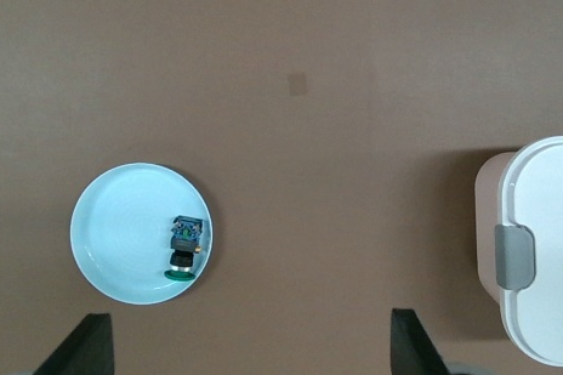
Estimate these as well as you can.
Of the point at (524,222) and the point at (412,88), the point at (524,222) is higher.
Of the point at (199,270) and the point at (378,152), the point at (378,152) is lower.
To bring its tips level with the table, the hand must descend 45.7 centimeters.
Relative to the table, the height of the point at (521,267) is 15.7 centimeters.
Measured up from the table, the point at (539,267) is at 15.6 centimeters.
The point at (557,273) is 15.6 centimeters above the table.
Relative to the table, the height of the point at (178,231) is 2.8 centimeters.
